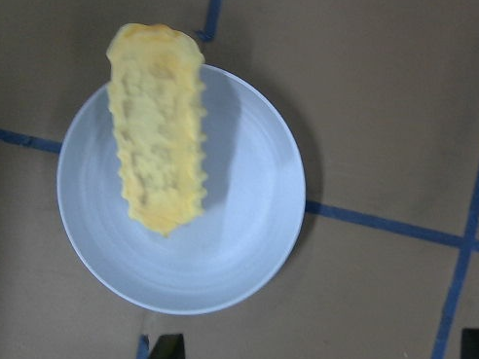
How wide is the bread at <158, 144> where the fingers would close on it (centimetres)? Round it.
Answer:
6 centimetres.
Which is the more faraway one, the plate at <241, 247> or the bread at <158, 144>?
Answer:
The plate.
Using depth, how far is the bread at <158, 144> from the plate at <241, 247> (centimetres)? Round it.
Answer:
11 centimetres.
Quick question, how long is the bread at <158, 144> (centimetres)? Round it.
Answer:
15 centimetres.
